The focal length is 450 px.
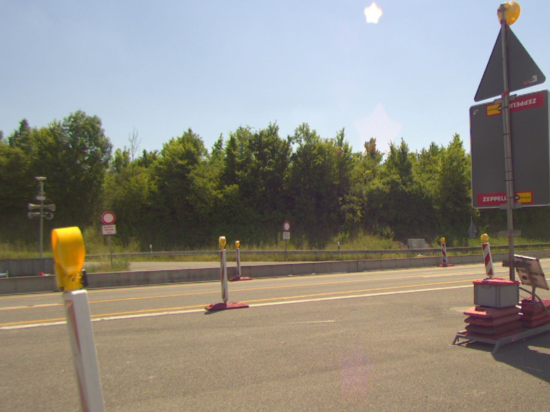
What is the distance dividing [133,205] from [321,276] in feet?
95.4

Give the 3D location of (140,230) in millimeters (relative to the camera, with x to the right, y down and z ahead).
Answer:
(-11719, 2099, 41357)

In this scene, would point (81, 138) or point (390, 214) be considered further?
point (81, 138)

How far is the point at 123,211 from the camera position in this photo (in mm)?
42605

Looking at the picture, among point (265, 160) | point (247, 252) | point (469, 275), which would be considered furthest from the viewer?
point (265, 160)

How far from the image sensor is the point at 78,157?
147 feet

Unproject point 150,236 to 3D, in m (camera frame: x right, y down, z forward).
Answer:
(-10.69, 2.58, 40.60)

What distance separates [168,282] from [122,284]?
1.68 metres

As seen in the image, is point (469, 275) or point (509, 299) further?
point (469, 275)

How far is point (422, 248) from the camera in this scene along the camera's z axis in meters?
34.4

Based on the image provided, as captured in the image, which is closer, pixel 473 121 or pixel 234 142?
pixel 473 121

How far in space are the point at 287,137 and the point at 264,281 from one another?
29.0 m

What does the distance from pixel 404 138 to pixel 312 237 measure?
14.8 metres

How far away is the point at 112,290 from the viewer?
599 inches

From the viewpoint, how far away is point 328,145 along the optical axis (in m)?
42.5

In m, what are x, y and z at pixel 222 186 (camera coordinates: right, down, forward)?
(-4.82, -1.74, 43.29)

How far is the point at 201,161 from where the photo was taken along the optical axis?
1787 inches

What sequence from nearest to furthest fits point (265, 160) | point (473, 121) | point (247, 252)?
point (473, 121) < point (247, 252) < point (265, 160)

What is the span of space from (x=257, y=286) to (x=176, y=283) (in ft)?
14.4

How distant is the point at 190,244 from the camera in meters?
39.9

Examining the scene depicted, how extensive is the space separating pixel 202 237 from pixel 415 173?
21471 mm

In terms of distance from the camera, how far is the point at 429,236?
40398 mm

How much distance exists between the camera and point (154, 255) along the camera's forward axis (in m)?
37.6
